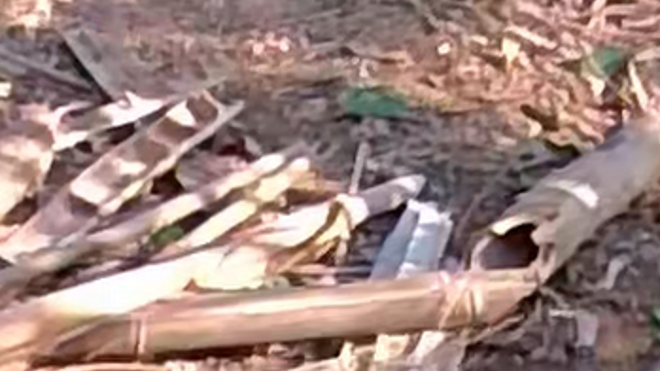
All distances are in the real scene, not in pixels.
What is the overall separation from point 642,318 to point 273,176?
1.322ft

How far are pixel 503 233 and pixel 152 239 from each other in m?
0.352

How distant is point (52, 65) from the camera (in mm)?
1826

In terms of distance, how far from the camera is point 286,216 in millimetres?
1386

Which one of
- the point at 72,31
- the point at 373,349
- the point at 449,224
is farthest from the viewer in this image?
the point at 72,31

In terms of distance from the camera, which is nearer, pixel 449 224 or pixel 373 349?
pixel 373 349

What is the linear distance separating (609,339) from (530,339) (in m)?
0.073

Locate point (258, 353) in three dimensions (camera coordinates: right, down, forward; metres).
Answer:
(-0.067, 0.155, 1.248)

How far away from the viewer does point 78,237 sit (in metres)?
1.362

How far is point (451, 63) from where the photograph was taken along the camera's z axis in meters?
1.962

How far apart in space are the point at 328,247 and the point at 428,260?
0.103 meters

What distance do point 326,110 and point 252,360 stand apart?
1.987ft

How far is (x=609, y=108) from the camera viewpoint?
1.888 m

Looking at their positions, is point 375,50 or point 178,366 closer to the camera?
point 178,366

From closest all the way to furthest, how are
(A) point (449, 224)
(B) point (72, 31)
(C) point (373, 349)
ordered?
(C) point (373, 349) → (A) point (449, 224) → (B) point (72, 31)

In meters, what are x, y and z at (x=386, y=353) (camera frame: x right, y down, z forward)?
(0.051, 0.151, 1.229)

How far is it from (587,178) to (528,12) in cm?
77.1

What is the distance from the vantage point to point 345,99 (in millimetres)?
1823

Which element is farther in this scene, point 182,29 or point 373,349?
point 182,29

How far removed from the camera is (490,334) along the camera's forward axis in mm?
1265

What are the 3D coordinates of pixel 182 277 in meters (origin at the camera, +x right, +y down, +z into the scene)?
(-0.135, 0.084, 1.233)

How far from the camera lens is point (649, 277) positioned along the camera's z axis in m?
1.409

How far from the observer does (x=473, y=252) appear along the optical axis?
1318mm
